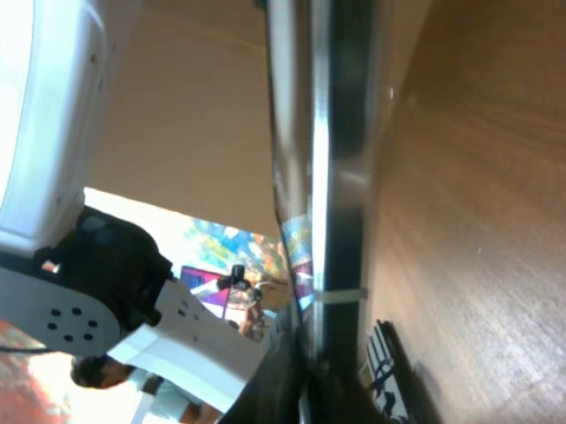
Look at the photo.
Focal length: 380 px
farther object (point x=10, y=164 | point x=435, y=230) - Point x=435, y=230
d(point x=265, y=310, point x=158, y=97) - 173 cm
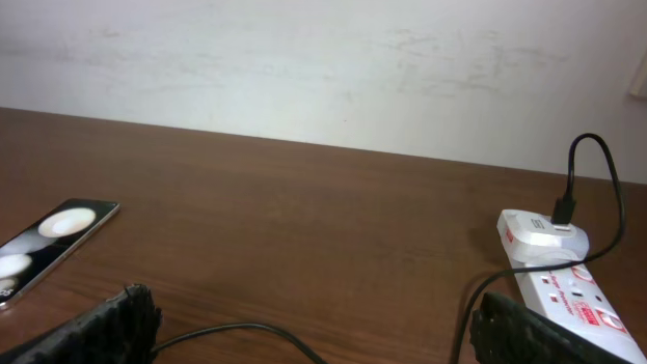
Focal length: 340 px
farther object (point x=587, y=281 | point x=455, y=34) - Point x=455, y=34
d(point x=501, y=180, point x=587, y=281) - 25 cm
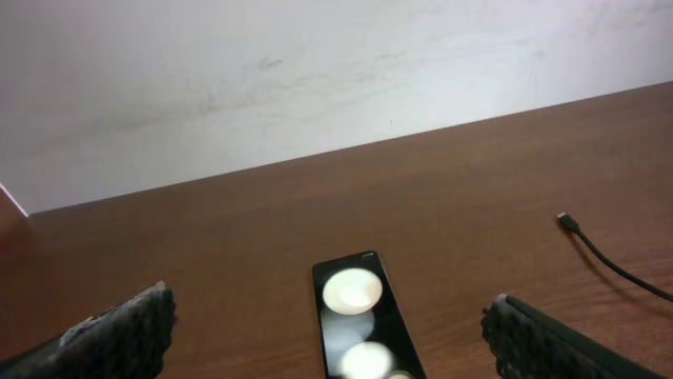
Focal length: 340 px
farther object (point x=434, y=137 | point x=164, y=281) - Point x=434, y=137
d(point x=618, y=226, point x=257, y=262) - 38 cm
